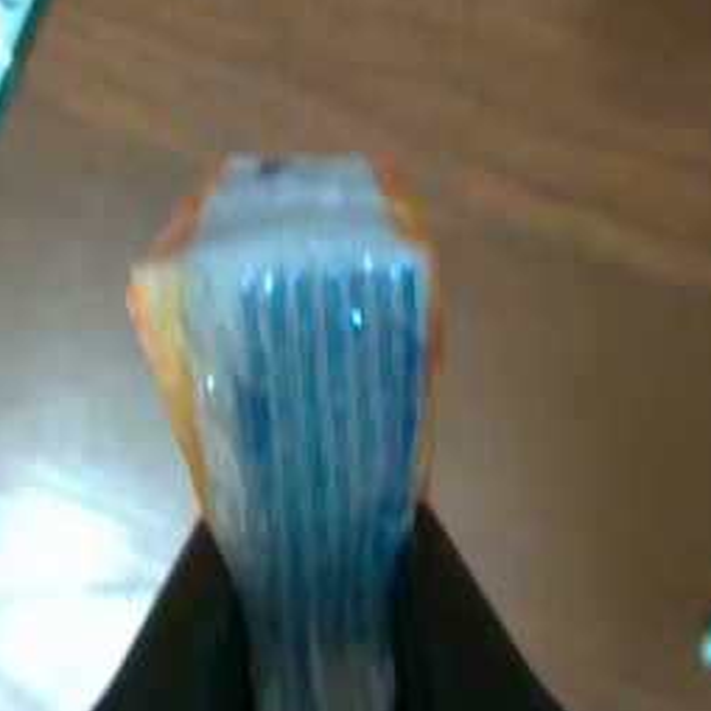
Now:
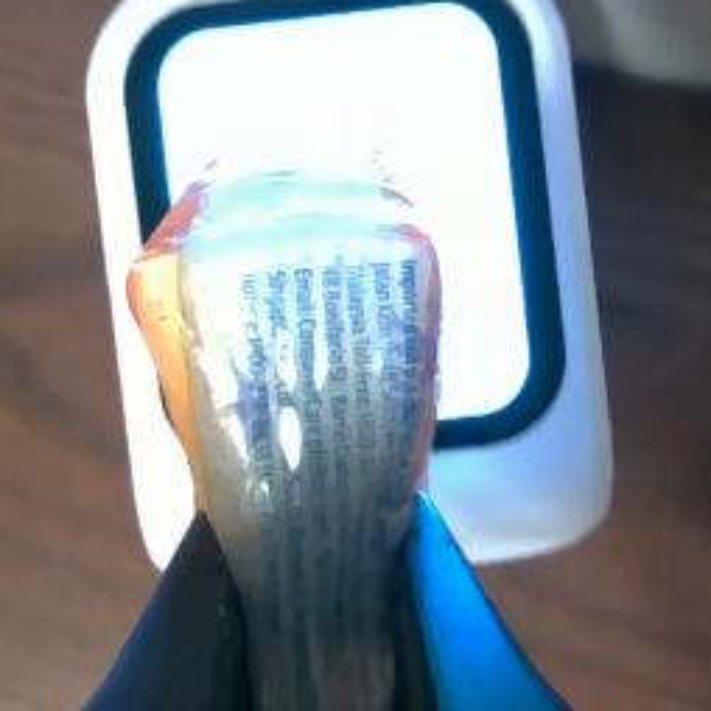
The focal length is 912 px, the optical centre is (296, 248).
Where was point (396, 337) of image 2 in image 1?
moved
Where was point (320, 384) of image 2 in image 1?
moved
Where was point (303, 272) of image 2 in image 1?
moved
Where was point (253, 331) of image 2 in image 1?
moved
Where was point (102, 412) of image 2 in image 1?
out of view
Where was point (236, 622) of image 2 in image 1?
on the gripper
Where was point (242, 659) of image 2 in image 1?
on the gripper
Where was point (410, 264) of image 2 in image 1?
moved
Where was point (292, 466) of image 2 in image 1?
moved
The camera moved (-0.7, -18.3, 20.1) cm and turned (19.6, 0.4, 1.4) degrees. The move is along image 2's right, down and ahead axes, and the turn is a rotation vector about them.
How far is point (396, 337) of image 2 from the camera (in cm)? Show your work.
Same point in image 1: it moved, so can't triangulate
Depth ≈ 7.1 cm
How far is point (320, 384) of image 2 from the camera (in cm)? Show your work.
Same point in image 1: it moved, so can't triangulate
Depth ≈ 7.1 cm
